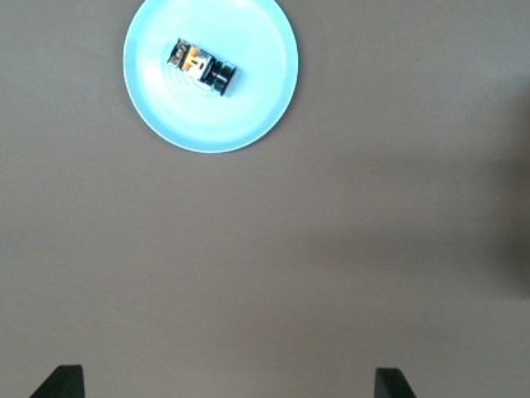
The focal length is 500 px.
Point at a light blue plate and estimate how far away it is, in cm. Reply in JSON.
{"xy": [214, 10], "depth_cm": 51.5}
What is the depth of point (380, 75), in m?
0.53
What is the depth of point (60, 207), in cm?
57.0
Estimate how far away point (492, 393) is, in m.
0.60
